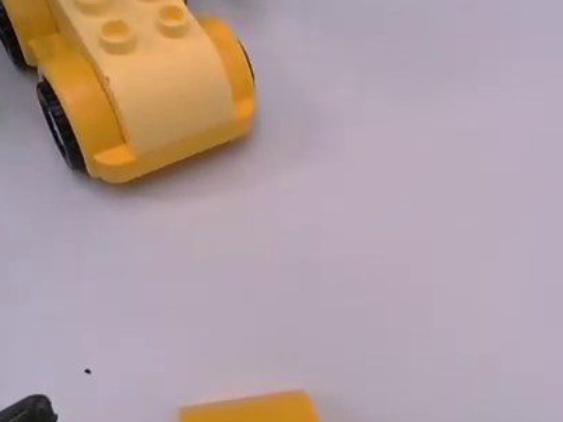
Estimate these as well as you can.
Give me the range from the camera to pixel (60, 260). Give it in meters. Approx. 0.162 m.
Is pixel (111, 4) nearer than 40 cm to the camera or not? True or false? True.
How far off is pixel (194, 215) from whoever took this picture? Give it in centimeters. Approx. 17.4 cm.
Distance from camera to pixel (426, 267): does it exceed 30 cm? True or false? False.
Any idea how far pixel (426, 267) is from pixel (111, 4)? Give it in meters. Approx. 0.124 m.
